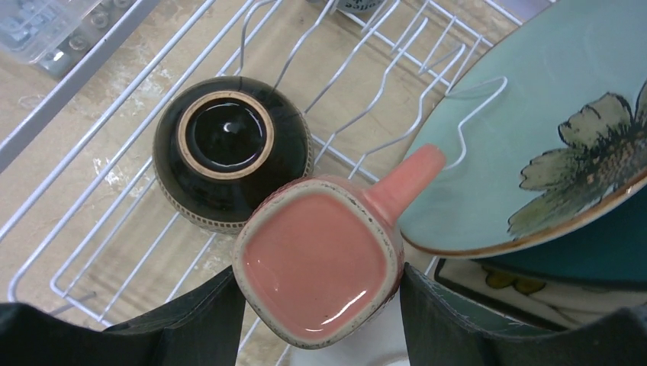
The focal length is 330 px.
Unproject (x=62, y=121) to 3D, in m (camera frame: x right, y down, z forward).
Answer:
(-0.211, -0.052, 0.259)

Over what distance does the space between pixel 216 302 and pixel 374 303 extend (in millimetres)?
52

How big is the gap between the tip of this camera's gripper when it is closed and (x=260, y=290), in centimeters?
4.0

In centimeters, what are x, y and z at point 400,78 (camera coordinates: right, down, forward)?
(6.6, -10.1, 30.8)

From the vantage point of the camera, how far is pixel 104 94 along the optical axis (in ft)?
0.877

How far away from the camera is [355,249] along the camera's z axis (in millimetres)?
114

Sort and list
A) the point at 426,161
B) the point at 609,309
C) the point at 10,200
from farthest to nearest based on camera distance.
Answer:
the point at 10,200
the point at 609,309
the point at 426,161

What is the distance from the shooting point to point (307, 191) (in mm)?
112

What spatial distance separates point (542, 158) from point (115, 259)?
0.293 m

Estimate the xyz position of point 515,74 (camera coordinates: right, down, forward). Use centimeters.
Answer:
(12.6, -7.7, 22.3)

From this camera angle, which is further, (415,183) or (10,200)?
(10,200)

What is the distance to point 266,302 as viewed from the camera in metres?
0.113

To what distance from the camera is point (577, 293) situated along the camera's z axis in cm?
17.9

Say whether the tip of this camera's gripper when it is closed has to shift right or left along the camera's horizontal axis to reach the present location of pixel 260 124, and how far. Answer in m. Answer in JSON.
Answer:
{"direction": "left", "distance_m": 0.038}

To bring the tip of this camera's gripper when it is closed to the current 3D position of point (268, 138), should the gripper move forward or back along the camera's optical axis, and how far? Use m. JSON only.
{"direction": "forward", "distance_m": 0.046}

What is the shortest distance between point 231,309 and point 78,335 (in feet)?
0.229

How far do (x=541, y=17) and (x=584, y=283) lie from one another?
0.608 ft

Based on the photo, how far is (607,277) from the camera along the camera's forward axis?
12.9 cm

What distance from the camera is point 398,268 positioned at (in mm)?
118

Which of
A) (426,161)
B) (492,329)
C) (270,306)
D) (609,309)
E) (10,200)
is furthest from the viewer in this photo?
(10,200)

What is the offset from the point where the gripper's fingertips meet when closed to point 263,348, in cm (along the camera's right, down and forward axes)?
(-4.8, 8.8, 10.8)

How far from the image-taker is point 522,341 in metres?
0.053

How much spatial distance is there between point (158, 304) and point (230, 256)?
0.205 ft

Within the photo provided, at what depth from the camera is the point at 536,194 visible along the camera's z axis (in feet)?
0.508

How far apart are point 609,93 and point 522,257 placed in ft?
0.294

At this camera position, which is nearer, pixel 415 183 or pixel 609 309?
pixel 415 183
